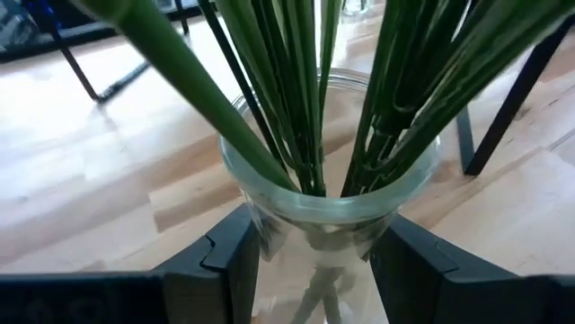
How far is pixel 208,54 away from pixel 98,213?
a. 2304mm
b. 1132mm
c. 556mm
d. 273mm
d.

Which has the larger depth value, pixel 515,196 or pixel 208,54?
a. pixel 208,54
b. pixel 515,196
a.

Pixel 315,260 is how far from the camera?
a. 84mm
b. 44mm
a.

